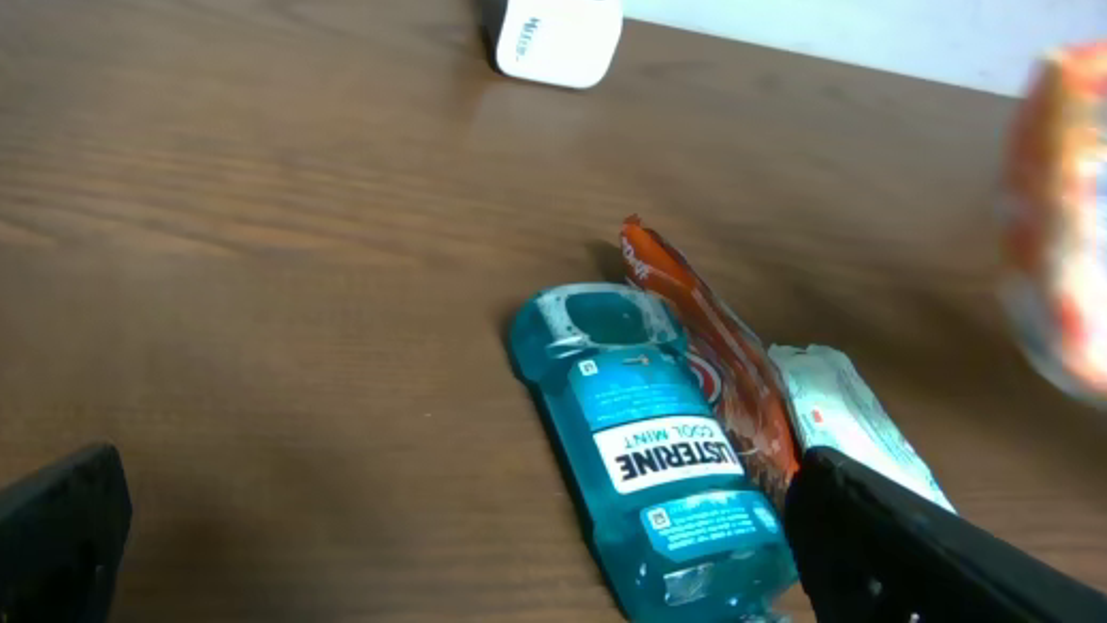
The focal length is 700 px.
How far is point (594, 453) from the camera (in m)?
0.253
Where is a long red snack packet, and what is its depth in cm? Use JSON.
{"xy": [730, 363], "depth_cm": 29.9}
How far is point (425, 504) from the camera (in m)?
0.246
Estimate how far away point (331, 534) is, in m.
0.228
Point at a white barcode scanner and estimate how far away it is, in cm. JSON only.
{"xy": [549, 1], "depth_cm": 45.9}
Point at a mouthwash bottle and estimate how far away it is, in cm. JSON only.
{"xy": [677, 515], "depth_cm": 23.3}
